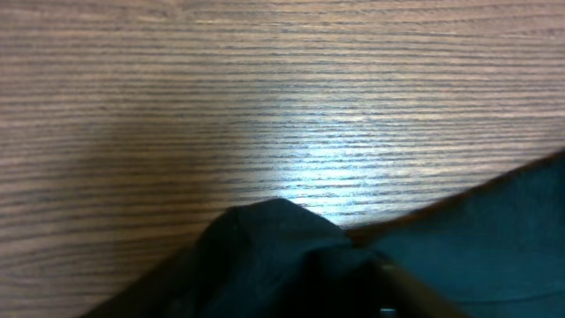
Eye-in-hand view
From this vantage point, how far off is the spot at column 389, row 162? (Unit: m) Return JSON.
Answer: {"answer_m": 0.119}
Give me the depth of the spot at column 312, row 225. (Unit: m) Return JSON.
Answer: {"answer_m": 0.106}
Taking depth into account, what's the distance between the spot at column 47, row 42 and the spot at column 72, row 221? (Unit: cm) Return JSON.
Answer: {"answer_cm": 6.8}
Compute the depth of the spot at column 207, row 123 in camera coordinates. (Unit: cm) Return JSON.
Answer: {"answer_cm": 11.1}
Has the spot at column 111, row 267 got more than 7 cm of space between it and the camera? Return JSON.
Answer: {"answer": true}
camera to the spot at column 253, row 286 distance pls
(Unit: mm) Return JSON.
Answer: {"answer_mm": 94}
